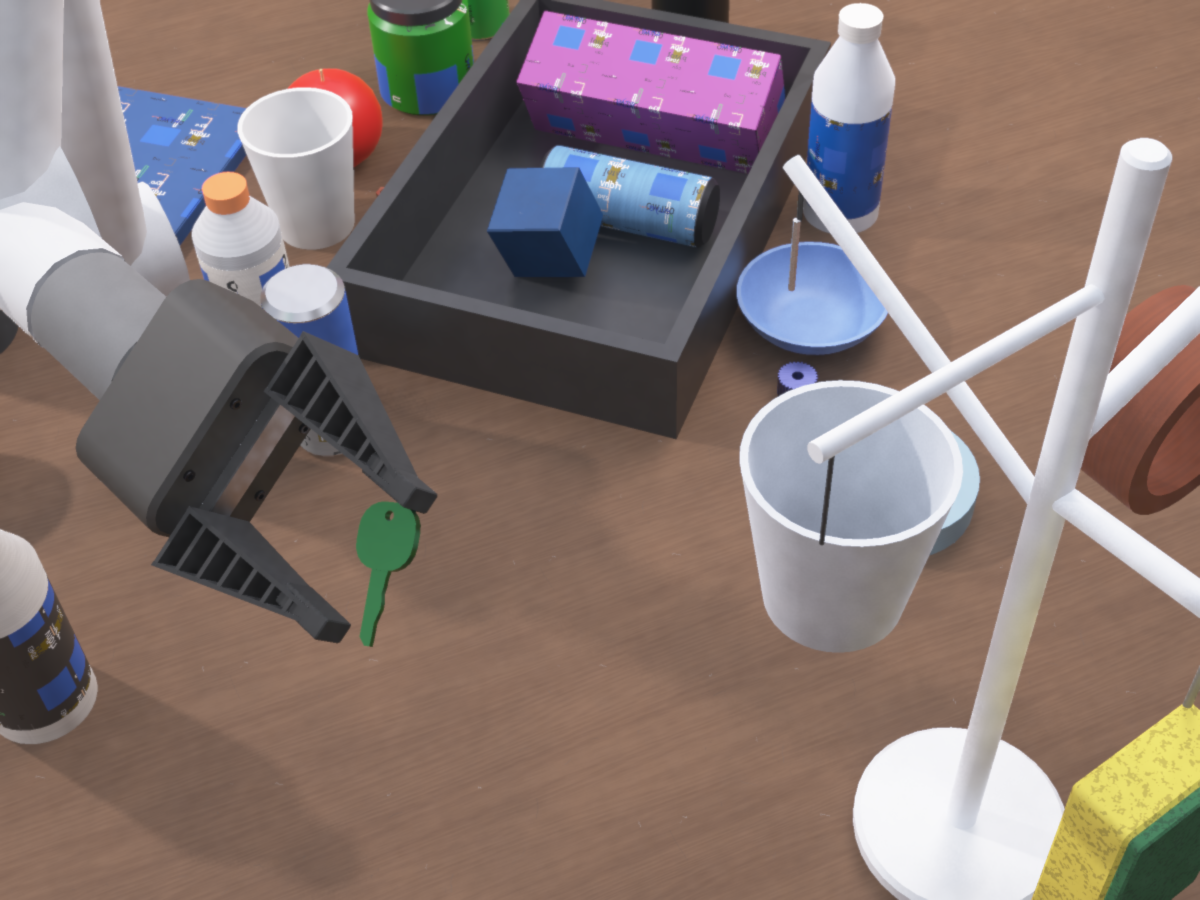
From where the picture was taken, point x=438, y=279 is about 119.8 centimetres away.
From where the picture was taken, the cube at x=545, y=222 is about 113.5 centimetres away.
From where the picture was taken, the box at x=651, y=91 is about 122.9 centimetres away.
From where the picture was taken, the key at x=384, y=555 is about 59.7 centimetres away.
